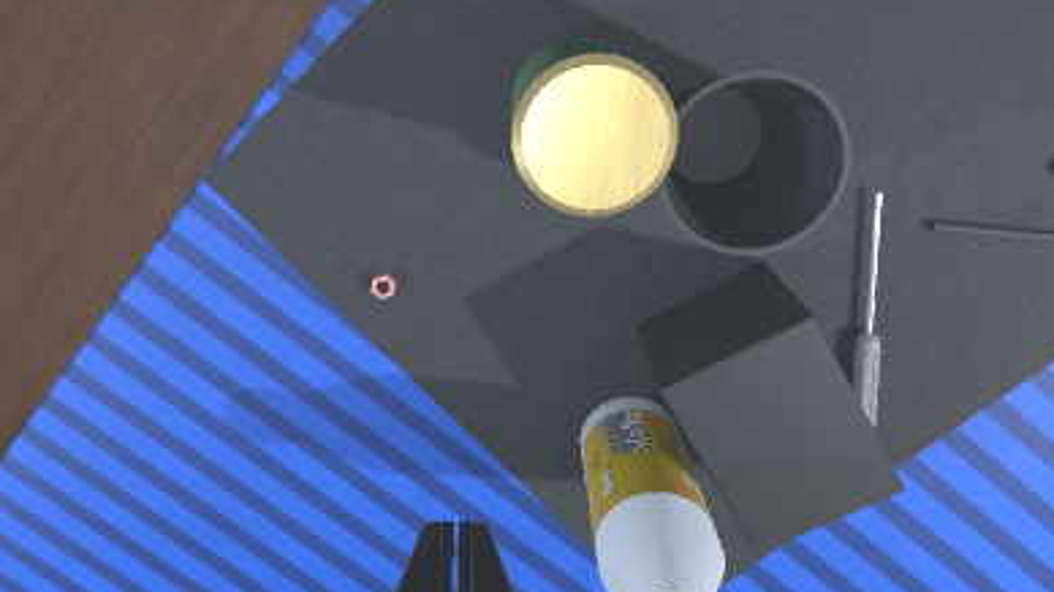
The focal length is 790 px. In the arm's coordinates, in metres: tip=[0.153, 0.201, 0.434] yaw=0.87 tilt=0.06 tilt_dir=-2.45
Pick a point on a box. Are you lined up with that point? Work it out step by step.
Box: at (767, 408)
Going straight down, the gripper lands at: (500, 128)
Gap right in the picture ≈ 0.135 m
Gap up in the picture ≈ -0.121 m
Picture right, in the arm's axes = (cos(yaw), sin(yaw)) = (cos(0.87), sin(0.87)) = (0.645, 0.764)
Picture up, in the arm's axes = (-sin(yaw), cos(yaw)) = (-0.764, 0.645)
Move = gap right × picture right + gap up × picture up = 0.135 × (0.645, 0.764) + (-0.121) × (-0.764, 0.645) = (0.180, 0.025) m
Target = tip + move = (0.153, 0.201) + (0.180, 0.025) = (0.333, 0.226) m
Distance to move = √(0.180² + 0.025²) = 0.182 m
Lined up (within 0.02 m)? 0.182 ≥ 0.02, so no
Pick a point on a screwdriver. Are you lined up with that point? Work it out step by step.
Screwdriver: at (867, 338)
Going straight down, the gripper lands at: (500, 128)
Gap right in the picture ≈ 0.210 m
Gap up in the picture ≈ -0.113 m
Picture right, in the arm's axes = (cos(yaw), sin(yaw)) = (cos(0.87), sin(0.87)) = (0.645, 0.764)
Picture up, in the arm's axes = (-sin(yaw), cos(yaw)) = (-0.764, 0.645)
Move = gap right × picture right + gap up × picture up = 0.210 × (0.645, 0.764) + (-0.113) × (-0.764, 0.645) = (0.222, 0.088) m
Target = tip + move = (0.153, 0.201) + (0.222, 0.088) = (0.375, 0.289) m
Distance to move = √(0.222² + 0.088²) = 0.239 m
Lined up (within 0.02 m)? 0.239 ≥ 0.02, so no
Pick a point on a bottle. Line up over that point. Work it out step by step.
Bottle: at (653, 530)
Going straight down, the gripper lands at: (500, 128)
Gap right in the picture ≈ 0.078 m
Gap up in the picture ≈ -0.167 m
Picture right, in the arm's axes = (cos(yaw), sin(yaw)) = (cos(0.87), sin(0.87)) = (0.645, 0.764)
Picture up, in the arm's axes = (-sin(yaw), cos(yaw)) = (-0.764, 0.645)
Move = gap right × picture right + gap up × picture up = 0.078 × (0.645, 0.764) + (-0.167) × (-0.764, 0.645) = (0.178, -0.048) m
Target = tip + move = (0.153, 0.201) + (0.178, -0.048) = (0.331, 0.153) m
Distance to move = √(0.178² + (-0.048)²) = 0.184 m
Lined up already (within 0.02 m)? 0.184 ≥ 0.02, so no
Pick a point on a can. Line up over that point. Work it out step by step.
Can: at (590, 128)
Going straight down, the gripper lands at: (500, 128)
Gap right in the picture ≈ 0.038 m
Gap up in the picture ≈ 0.020 m
Picture right, in the arm's axes = (cos(yaw), sin(yaw)) = (cos(0.87), sin(0.87)) = (0.645, 0.764)
Picture up, in the arm's axes = (-sin(yaw), cos(yaw)) = (-0.764, 0.645)
Move = gap right × picture right + gap up × picture up = 0.038 × (0.645, 0.764) + 0.020 × (-0.764, 0.645) = (0.009, 0.042) m
Target = tip + move = (0.153, 0.201) + (0.009, 0.042) = (0.162, 0.243) m
Distance to move = √(0.009² + 0.042²) = 0.043 m
Lined up already (within 0.02 m)? 0.043 ≥ 0.02, so no
